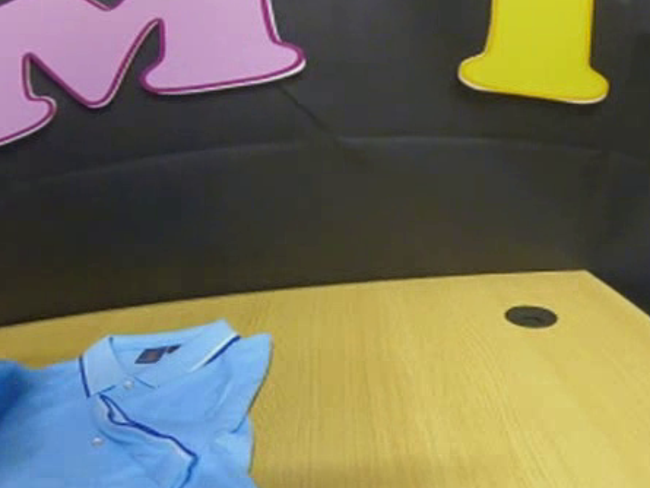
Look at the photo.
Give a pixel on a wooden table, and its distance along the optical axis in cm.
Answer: (485, 437), 25.9 cm
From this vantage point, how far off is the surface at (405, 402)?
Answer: 31.2 cm
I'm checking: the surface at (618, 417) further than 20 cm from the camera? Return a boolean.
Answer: true
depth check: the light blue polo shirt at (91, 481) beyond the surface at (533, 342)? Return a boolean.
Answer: false
